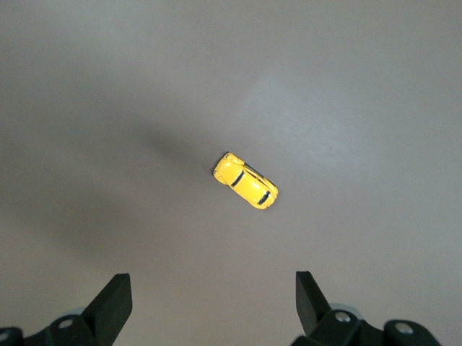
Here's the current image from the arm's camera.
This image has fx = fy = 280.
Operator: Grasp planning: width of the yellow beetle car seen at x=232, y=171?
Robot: ~44 mm
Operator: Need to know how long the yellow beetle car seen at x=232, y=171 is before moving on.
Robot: ~102 mm
